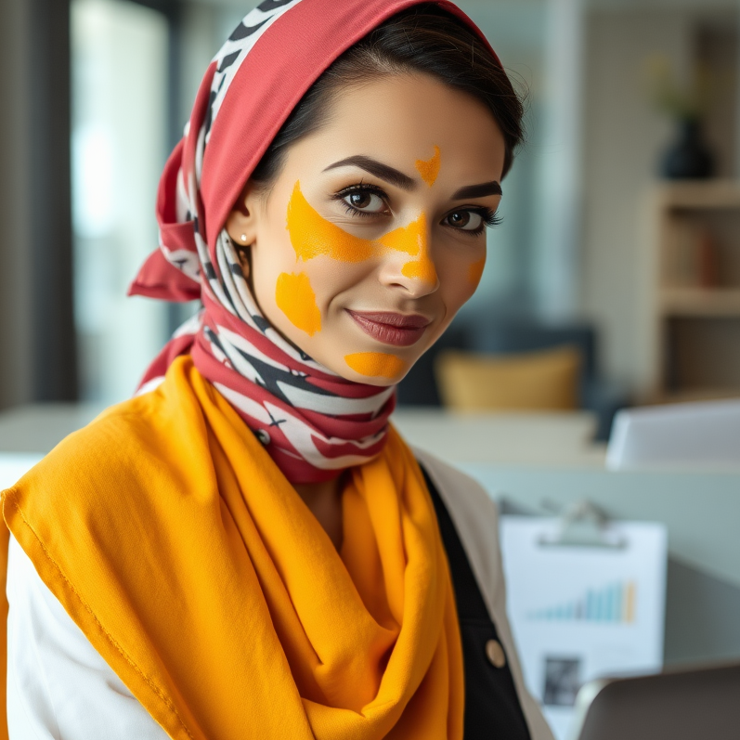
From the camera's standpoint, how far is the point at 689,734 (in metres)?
0.55

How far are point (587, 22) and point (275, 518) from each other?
18.3 feet

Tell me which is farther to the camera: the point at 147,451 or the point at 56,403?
the point at 56,403

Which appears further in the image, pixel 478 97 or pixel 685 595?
pixel 685 595

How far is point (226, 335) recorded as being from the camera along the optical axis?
38.4 inches

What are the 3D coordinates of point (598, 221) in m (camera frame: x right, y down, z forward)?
(1.23, -0.80, 6.04)

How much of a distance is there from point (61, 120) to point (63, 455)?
2875 mm

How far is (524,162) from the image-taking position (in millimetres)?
6065

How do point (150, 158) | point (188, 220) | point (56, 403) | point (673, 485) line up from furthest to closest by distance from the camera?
point (150, 158)
point (56, 403)
point (673, 485)
point (188, 220)

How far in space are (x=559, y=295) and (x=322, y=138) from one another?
211 inches

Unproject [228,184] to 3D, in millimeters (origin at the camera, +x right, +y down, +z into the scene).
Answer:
(-116, -152, 923)

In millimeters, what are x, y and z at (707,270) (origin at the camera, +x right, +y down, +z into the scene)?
(1636, -480, 5407)

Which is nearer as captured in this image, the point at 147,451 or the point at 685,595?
the point at 147,451

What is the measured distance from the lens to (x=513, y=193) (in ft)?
20.1

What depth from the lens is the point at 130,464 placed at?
880 mm

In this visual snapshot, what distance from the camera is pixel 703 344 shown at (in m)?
5.75

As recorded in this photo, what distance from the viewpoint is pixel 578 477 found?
1.51 m

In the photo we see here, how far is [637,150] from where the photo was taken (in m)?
6.00

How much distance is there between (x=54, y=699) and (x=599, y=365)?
534cm

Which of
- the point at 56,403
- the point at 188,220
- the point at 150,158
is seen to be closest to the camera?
the point at 188,220

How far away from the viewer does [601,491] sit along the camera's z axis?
4.95 feet

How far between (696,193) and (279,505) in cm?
476

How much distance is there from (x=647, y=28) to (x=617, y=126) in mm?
525
